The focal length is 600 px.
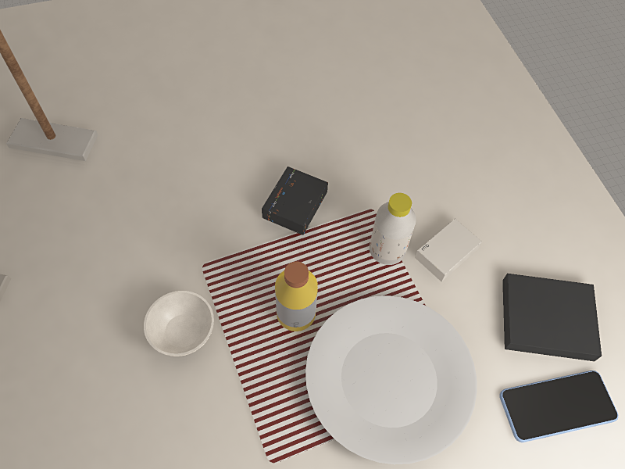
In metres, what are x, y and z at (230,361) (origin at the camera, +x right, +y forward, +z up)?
(-0.110, 0.807, -0.170)

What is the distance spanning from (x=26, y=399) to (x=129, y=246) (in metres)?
0.25

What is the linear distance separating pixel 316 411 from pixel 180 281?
27.1 centimetres

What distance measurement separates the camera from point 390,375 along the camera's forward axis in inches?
31.38

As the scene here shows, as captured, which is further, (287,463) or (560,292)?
(560,292)

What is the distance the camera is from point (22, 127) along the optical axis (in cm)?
98.0

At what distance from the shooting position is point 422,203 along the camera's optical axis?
0.94 m

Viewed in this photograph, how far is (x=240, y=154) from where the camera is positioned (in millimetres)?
983

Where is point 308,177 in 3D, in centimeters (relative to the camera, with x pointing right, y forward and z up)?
(-0.7, 92.7, 8.8)

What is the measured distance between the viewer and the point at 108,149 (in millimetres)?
980

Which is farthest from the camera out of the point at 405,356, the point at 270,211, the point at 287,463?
the point at 270,211

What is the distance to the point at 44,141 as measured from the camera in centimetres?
96.6

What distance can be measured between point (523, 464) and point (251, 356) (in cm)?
36.9

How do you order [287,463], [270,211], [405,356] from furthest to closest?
[270,211]
[405,356]
[287,463]

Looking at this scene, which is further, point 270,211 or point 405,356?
point 270,211

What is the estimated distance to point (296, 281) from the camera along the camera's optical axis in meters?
0.73

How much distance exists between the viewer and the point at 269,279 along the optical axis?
86.8cm

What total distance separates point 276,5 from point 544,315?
0.76 meters

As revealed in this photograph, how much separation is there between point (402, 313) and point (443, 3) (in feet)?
2.22

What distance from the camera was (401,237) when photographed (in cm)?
81.6

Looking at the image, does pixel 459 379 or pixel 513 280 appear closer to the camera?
pixel 459 379

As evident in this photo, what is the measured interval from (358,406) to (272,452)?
4.87 inches

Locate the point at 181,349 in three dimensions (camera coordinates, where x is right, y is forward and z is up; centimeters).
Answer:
(-17.5, 80.5, -15.4)
